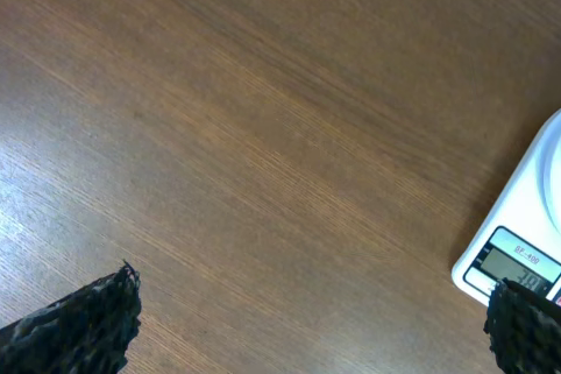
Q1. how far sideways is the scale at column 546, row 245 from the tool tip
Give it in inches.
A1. right by 7.3 in

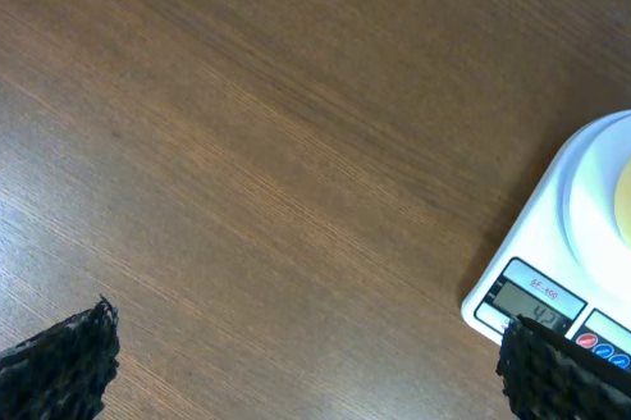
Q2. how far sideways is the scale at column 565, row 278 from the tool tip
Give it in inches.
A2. right by 7.3 in

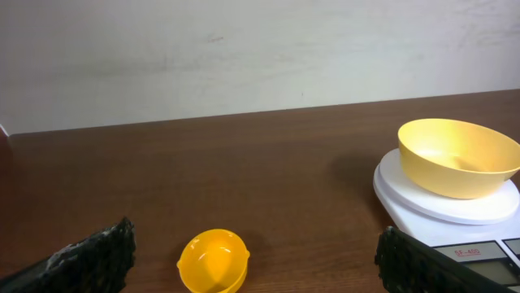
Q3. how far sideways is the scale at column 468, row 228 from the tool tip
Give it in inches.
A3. right by 8.4 in

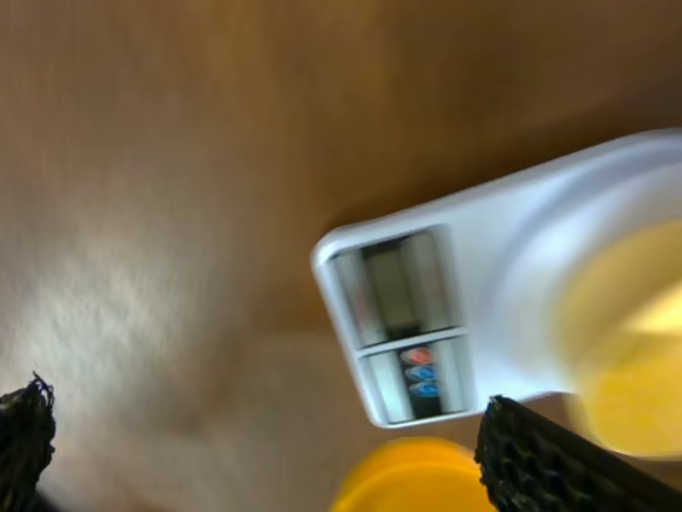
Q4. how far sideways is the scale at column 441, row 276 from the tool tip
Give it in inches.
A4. right by 3.4 in

